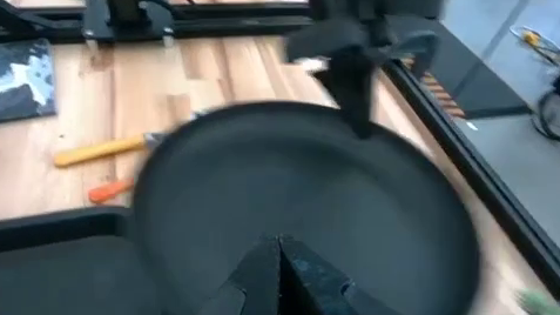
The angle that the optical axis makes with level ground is 46 deg.
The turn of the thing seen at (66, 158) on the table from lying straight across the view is 28 deg.
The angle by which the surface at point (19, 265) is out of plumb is 88 deg.
